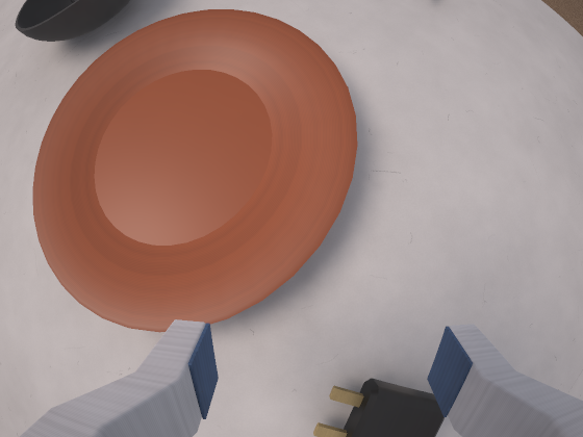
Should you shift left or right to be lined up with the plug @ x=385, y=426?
Right
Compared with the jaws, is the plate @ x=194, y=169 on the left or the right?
Left
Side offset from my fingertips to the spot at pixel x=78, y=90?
0.161 m left
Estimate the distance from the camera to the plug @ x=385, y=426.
~0.121 m
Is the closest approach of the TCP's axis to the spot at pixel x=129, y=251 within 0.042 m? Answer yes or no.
No
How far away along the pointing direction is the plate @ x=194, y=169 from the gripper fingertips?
~0.097 m
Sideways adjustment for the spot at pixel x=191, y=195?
0.067 m left
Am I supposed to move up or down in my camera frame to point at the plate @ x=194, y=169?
Up
